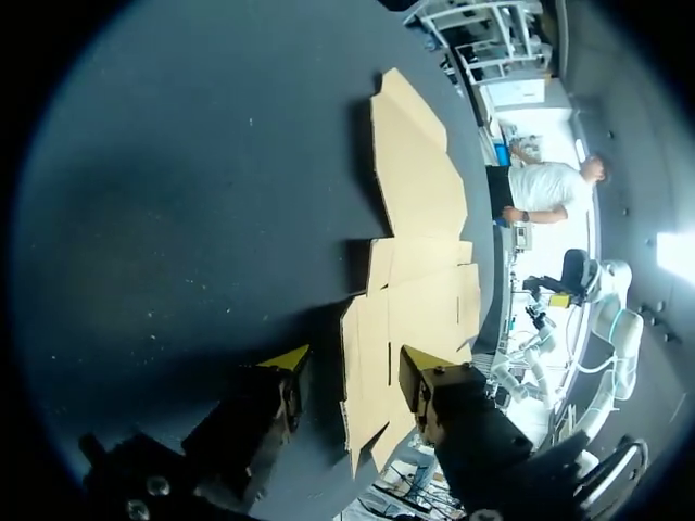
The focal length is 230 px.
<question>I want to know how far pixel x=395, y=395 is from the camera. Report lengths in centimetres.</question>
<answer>Pixel x=395, y=395 sits about 19.5 cm away.</answer>
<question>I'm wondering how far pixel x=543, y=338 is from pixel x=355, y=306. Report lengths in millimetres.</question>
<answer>About 1571 mm, straight-line.</answer>
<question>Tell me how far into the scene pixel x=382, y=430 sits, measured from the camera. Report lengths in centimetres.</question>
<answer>Roughly 18.1 cm from the viewpoint.</answer>
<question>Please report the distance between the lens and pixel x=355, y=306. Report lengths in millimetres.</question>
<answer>Close to 144 mm.</answer>
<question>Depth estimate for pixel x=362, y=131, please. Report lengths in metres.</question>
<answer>About 0.153 m.</answer>
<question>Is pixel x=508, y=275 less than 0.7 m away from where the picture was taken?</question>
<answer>Nope.</answer>
